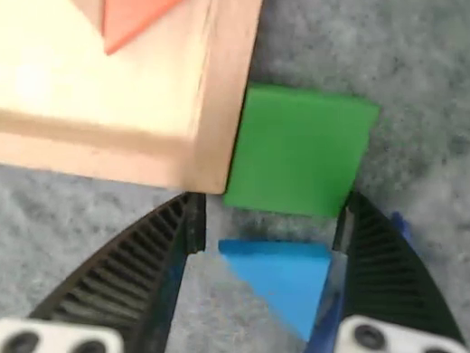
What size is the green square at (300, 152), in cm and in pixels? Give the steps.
True size ≈ 3.6 cm
Edges: (237, 142), (359, 162)
Apparent size = sqrt((359 - 237)^2 + (162 - 142)^2) = 124 px
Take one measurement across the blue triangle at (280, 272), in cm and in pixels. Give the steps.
True size ≈ 2.3 cm
Edges: (259, 294), (310, 243)
Apparent size = sqrt((310 - 259)^2 + (294 - 243)^2) = 72 px
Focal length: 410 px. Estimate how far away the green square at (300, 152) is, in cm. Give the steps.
Distance from the camera = focal length * true size / apparent size = 410 * 3.6 / 124 = 11.9 cm
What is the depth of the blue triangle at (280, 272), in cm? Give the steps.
Distance from the camera = focal length * true size / apparent size = 410 * 2.3 / 72 = 13.1 cm
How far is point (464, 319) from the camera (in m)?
0.147
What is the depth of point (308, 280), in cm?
13.2
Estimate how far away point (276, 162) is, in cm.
11.8
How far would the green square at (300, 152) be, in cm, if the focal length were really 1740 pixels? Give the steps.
Distance from the camera = focal length * true size / apparent size = 1740 * 3.6 / 124 = 50.5 cm
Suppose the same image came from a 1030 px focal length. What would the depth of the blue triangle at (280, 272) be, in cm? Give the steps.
Distance from the camera = focal length * true size / apparent size = 1030 * 2.3 / 72 = 32.9 cm
